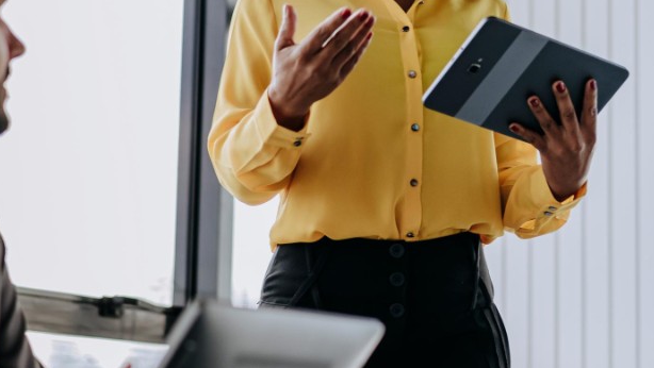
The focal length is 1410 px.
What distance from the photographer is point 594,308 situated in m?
3.64

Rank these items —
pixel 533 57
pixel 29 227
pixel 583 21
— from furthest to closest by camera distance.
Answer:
pixel 583 21, pixel 29 227, pixel 533 57

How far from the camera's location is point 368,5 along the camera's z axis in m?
2.27

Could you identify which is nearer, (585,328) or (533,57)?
(533,57)

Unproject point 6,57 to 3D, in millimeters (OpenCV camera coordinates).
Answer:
(-331, -131, 1471)

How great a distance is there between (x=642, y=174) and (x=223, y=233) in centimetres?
109

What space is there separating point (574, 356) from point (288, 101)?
1.88m

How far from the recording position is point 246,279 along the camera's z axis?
382 centimetres

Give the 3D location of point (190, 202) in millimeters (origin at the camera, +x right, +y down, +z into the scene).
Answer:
(-355, 48, 3696)

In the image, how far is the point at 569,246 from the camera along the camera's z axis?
3713 millimetres

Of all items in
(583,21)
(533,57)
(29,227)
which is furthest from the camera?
(583,21)

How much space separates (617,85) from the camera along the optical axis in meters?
2.16

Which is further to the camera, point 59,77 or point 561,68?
point 59,77

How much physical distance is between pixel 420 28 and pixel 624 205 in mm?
1503

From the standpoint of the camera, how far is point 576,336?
3.67 meters

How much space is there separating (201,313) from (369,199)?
0.97 m

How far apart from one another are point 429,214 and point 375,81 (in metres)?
0.24

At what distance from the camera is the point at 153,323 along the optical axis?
340 cm

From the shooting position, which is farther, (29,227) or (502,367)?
(29,227)

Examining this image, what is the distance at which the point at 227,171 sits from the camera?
215cm

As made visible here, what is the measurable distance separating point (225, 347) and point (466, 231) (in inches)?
39.1

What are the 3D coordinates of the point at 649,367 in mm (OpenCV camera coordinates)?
(811, 462, 3553)

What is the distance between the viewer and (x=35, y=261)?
3169mm
